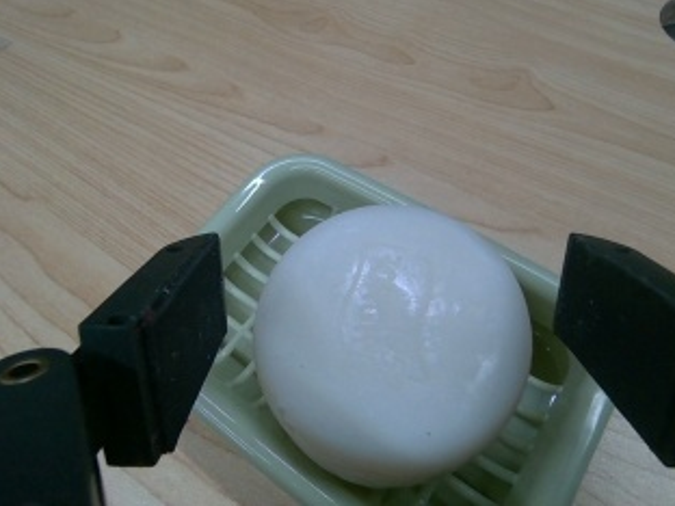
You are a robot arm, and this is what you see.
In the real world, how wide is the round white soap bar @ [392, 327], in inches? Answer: around 2.5 inches
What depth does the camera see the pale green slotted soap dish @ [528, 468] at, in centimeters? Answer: around 11.1 centimeters
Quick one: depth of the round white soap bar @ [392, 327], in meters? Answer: around 0.104 meters
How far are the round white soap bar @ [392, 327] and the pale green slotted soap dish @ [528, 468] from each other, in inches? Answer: around 1.9 inches
